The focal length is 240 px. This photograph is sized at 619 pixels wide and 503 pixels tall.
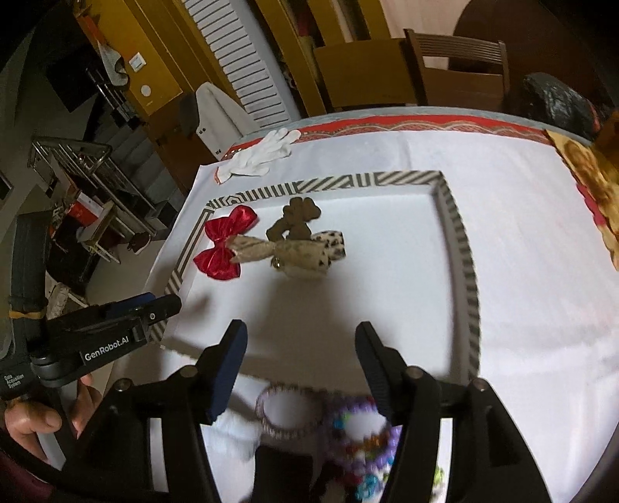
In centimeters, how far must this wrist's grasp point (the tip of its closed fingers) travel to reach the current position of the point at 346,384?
9.0

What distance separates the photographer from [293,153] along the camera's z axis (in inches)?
15.98

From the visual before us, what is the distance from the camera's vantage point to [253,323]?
243 millimetres

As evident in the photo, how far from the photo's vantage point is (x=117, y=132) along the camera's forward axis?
2.184 m

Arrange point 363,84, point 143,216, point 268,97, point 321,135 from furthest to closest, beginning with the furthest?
point 143,216, point 268,97, point 363,84, point 321,135

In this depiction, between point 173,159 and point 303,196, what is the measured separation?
96.1 cm

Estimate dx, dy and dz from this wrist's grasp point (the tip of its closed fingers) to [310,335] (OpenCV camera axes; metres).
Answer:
(0.010, 0.030, 0.086)

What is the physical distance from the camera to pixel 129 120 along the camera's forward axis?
7.518 feet

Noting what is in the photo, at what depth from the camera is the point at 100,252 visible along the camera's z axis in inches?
82.79

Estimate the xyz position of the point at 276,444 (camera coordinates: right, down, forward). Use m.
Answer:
(-0.021, 0.160, 0.167)

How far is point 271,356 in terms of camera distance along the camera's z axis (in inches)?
8.50

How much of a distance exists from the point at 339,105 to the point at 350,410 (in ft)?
3.175

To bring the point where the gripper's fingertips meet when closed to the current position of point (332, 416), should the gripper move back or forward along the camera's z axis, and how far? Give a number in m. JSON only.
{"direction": "forward", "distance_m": 0.034}

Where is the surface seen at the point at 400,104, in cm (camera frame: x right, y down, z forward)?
(38.6, -61.2, 69.1)

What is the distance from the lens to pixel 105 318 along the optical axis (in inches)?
6.22

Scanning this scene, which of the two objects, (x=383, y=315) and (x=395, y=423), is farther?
(x=383, y=315)

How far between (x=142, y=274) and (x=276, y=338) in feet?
6.796

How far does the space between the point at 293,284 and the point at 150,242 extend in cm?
231.1

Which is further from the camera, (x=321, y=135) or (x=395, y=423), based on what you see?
(x=321, y=135)

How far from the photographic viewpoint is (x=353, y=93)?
71.2 cm

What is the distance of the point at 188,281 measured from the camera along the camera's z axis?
30.2 centimetres

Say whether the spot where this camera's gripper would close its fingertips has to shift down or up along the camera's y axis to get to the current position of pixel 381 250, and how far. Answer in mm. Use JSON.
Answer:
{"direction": "up", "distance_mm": 52}

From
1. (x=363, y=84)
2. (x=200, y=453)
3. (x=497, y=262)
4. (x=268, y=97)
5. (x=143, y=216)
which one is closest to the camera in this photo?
(x=200, y=453)

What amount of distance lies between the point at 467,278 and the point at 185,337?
0.311 m

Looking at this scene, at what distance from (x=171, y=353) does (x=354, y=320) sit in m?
0.229

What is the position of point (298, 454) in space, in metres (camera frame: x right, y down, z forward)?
(0.000, 0.152, 0.146)

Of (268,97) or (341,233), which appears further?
(268,97)
